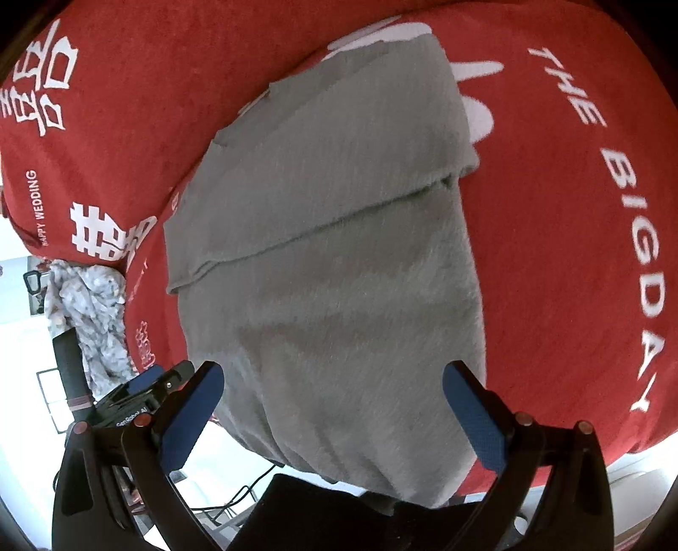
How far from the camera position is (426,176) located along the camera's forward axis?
0.148 meters

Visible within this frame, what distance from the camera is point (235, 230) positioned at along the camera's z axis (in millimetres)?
262

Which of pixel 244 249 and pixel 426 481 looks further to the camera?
pixel 244 249

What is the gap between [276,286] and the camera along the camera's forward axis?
0.734 ft

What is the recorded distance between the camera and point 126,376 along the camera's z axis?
0.761 metres

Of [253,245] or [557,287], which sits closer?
[557,287]

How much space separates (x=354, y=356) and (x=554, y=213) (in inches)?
6.68

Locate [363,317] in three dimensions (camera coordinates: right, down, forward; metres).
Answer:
(0.019, 0.023, 0.178)

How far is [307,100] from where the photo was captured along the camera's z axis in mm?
214

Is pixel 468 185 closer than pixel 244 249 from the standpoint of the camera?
Yes

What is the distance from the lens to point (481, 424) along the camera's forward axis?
0.072 meters

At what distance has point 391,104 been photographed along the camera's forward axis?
0.160 m

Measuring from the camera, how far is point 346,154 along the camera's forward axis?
0.182 m

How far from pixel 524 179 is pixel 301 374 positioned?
0.729 ft

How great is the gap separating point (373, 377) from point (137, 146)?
1.432 ft

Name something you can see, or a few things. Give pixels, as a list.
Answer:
- crumpled pale garment (91, 309)

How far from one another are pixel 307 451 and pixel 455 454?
5.23 inches

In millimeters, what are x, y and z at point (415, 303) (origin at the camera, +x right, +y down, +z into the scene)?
(50, 12, 157)
